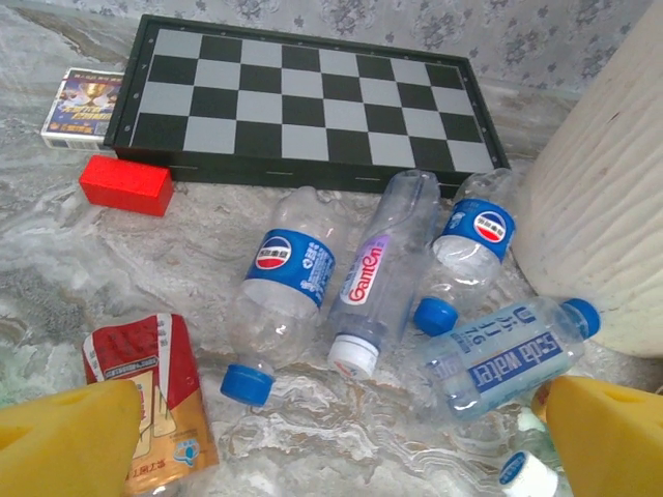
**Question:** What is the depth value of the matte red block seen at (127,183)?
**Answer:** 314 millimeters.

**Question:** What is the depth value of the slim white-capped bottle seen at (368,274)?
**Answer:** 286 millimeters.

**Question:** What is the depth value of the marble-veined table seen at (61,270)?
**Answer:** 299 millimeters.

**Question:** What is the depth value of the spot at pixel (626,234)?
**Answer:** 272 millimeters.

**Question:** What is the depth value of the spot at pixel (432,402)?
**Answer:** 281 millimeters.

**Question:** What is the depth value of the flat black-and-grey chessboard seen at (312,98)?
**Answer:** 387 millimeters.

